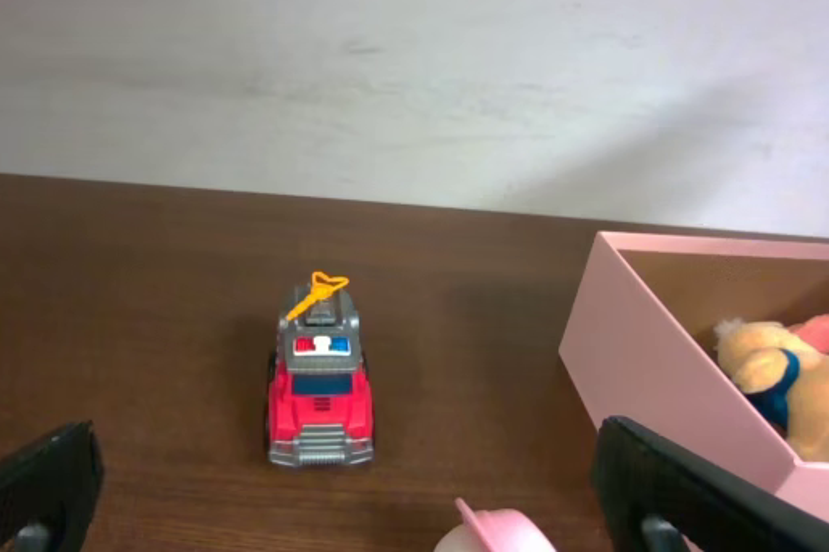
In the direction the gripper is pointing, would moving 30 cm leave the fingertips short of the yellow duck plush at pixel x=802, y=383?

Nope.

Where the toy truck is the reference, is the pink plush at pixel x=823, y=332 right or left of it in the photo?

Right.

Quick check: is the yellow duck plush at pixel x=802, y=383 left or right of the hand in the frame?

Right.

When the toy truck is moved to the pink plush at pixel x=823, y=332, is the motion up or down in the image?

Up.

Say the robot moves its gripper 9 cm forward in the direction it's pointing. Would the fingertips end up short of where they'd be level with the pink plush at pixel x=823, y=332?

Yep.

